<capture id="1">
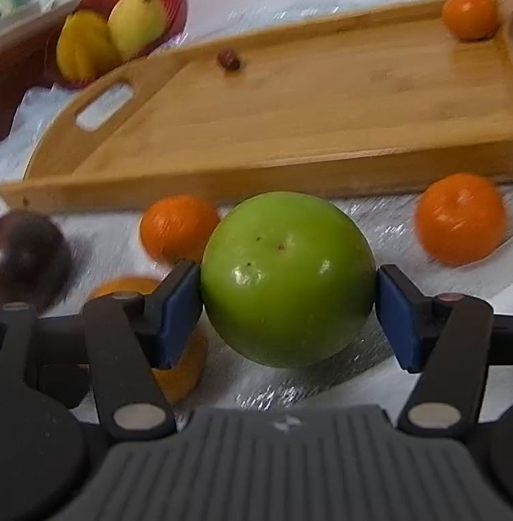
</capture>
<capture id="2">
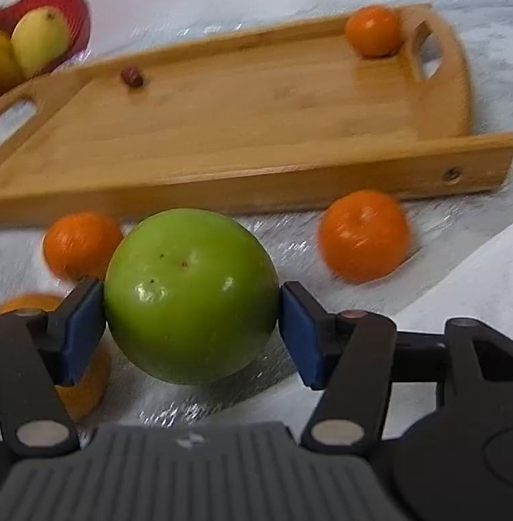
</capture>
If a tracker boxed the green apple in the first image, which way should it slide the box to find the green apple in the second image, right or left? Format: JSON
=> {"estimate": "left"}
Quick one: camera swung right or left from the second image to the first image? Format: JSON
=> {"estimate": "left"}
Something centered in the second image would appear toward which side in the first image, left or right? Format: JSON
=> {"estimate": "right"}
